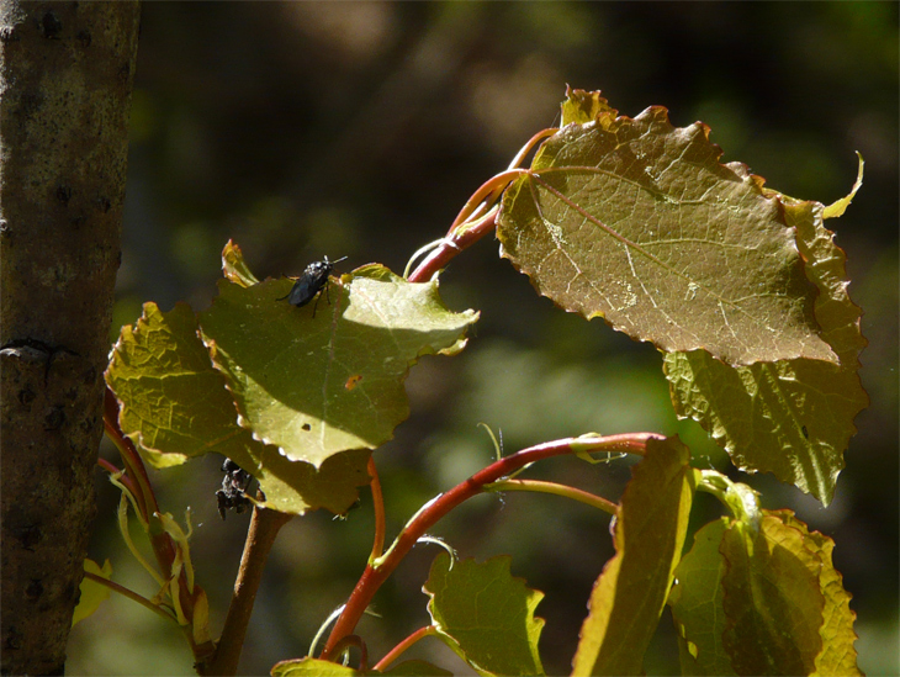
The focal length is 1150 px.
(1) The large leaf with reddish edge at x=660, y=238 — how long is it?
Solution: Roughly 0.05 m.
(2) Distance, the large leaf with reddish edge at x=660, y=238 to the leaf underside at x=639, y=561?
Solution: Roughly 0.04 m.
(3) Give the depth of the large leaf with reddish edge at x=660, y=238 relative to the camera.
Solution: Roughly 0.15 m.
